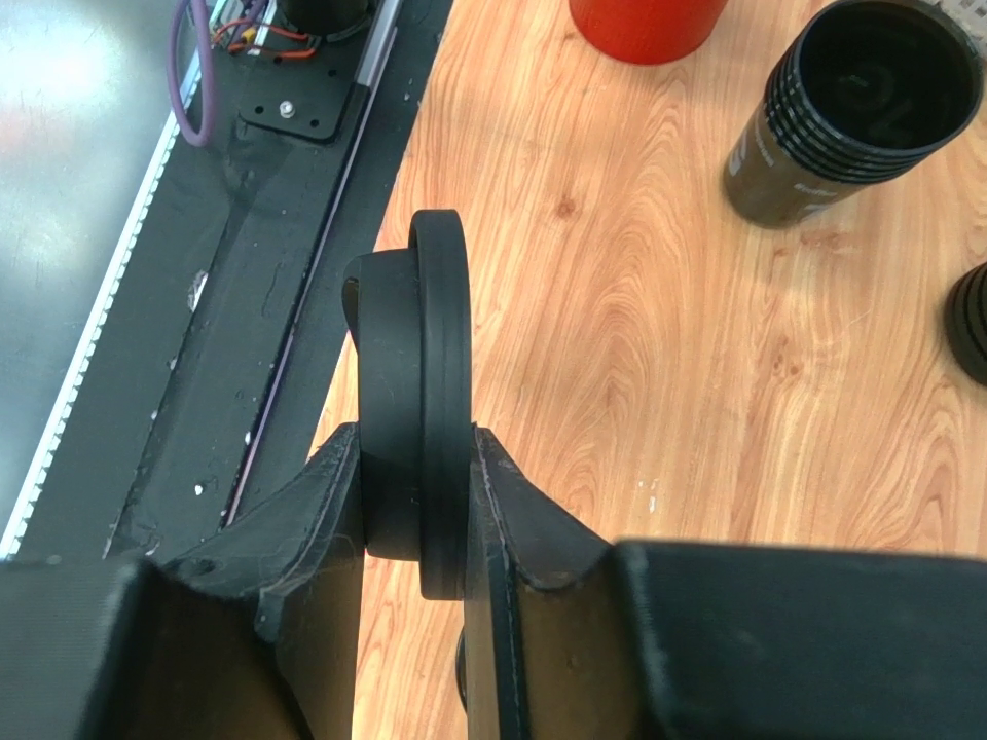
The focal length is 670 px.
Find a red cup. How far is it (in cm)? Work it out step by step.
Location: (646, 32)
Endpoints: (581, 32), (710, 32)
Apparent size = 710 - 581 = 129 px
Real size ≈ 8.6 cm
Distance = focal length * real size / apparent size = 670 * 8.6 / 129 = 44.7 cm
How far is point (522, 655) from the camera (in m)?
0.06
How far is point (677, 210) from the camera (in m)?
0.44
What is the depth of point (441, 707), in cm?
38.6
